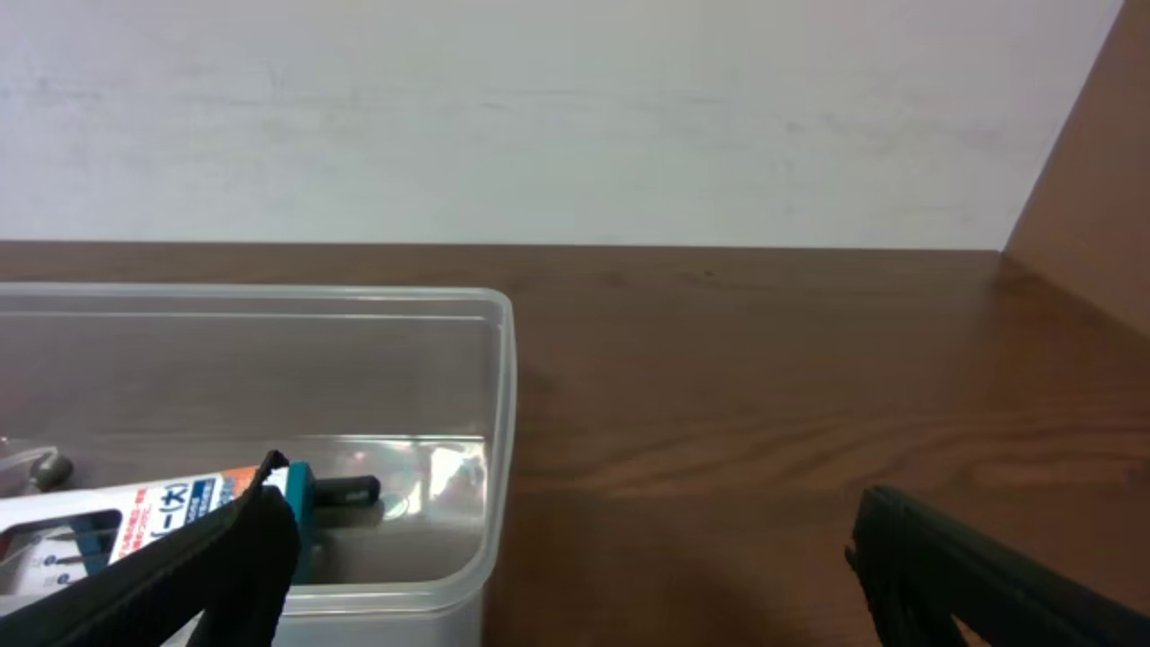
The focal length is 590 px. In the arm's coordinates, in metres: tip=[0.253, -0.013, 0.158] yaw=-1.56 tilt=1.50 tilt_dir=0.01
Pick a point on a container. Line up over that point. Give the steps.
Container: pixel (169, 378)
Spot straight below the gripper: below the image
Error right in the image ≈ -0.226 m
Error up in the image ≈ 0.204 m
Image right, in the arm's axes = (cos(yaw), sin(yaw)) = (cos(-1.56), sin(-1.56)) = (0.011, -1.000)
Image up, in the arm's axes = (-sin(yaw), cos(yaw)) = (1.000, 0.011)
Move = error right · image right + error up · image up = -0.226 · (0.011, -1.000) + 0.204 · (1.000, 0.011) = (0.202, 0.228) m
New position = tip + move = (0.253, -0.013) + (0.202, 0.228) = (0.455, 0.215) m
Length of the move = √(0.202² + 0.228²) = 0.305 m
Lined up to begin with (within 0.02 m)? 0.305 ≥ 0.02, so no
